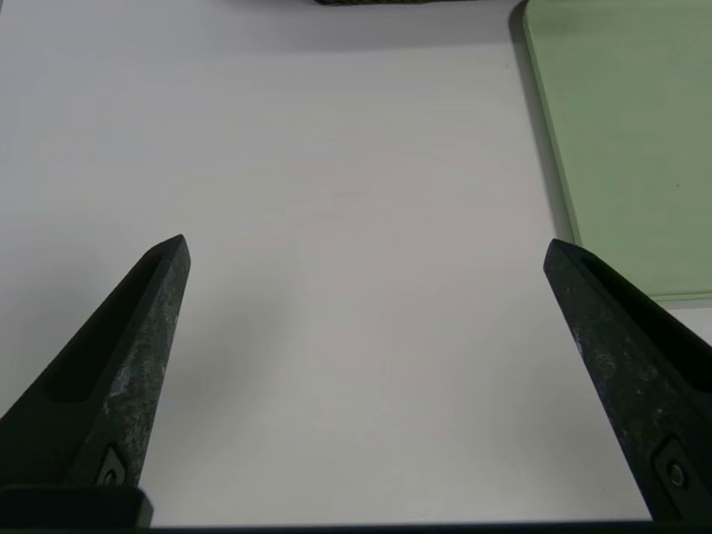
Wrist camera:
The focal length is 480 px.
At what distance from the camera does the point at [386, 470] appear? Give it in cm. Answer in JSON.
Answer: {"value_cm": 27.4}
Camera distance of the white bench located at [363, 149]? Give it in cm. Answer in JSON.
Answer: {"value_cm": 35.0}
